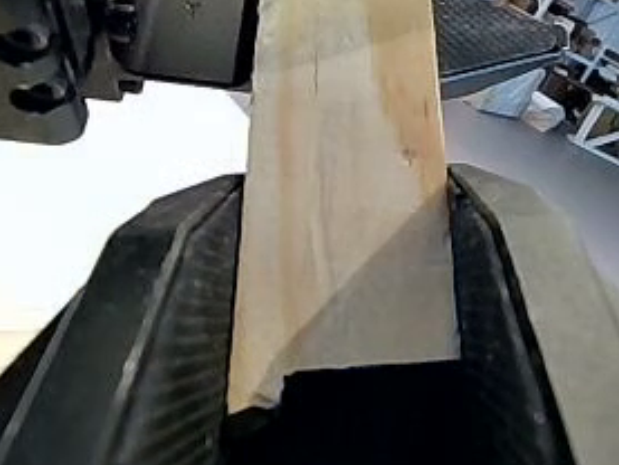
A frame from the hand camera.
How far off is the wooden leg seen at (343, 99) from whoever took this picture? Reply in plain English.
Answer: 10.4 centimeters or so.
What's the distance from my viewpoint to the spot at pixel (188, 327)? Reply in plain English.
Answer: Roughly 7.4 centimeters.
Which object, the spot at pixel (204, 52) or the spot at pixel (52, 331), has more distance to the camera? Reply in plain English.
Answer: The spot at pixel (204, 52), I'd say.
How far from the camera would you say the spot at pixel (164, 249) is? Reply in plain English.
Answer: That's 7.6 centimeters.
Would the spot at pixel (472, 191) be more than 6.6 centimeters from the camera in this shot?
Answer: Yes
